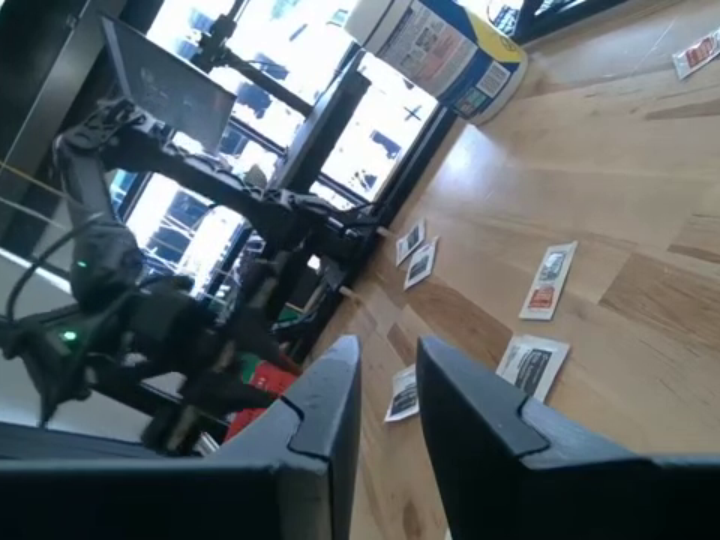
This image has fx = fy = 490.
The camera sees the spot at pixel (x=522, y=104) at a depth of 54.6cm.
The distance from the camera to the spot at pixel (x=491, y=311) comes out to 39.2cm.
Of the spot at pixel (x=65, y=63) and the spot at pixel (x=620, y=216), the more distant from the viewpoint is the spot at pixel (x=65, y=63).
Relative to the camera, the spot at pixel (x=279, y=45) sits at a depth of 315.4cm.
From the lens, the spot at pixel (x=51, y=326) is about 39.5cm away.
